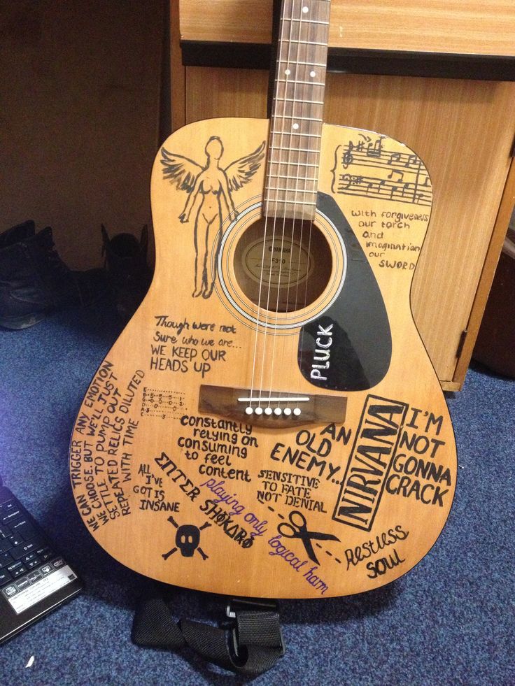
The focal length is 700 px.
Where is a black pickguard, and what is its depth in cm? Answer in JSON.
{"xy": [347, 324], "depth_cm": 76.5}
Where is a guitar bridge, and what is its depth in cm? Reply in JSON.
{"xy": [271, 406], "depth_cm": 76.7}
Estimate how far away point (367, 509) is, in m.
0.775
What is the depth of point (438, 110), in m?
0.943
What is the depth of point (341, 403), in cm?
76.7
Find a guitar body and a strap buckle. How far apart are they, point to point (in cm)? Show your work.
Guitar body: pixel (280, 356), depth: about 76.6 cm
Strap buckle: pixel (257, 608), depth: about 79.8 cm
Difference across the image: about 28.7 cm
Depth difference = 79.8 - 76.6 = 3.2 cm
Distance = sqrt(difference across the image^2 + depth difference^2) = sqrt(28.7^2 + 3.2^2) = 28.9 cm
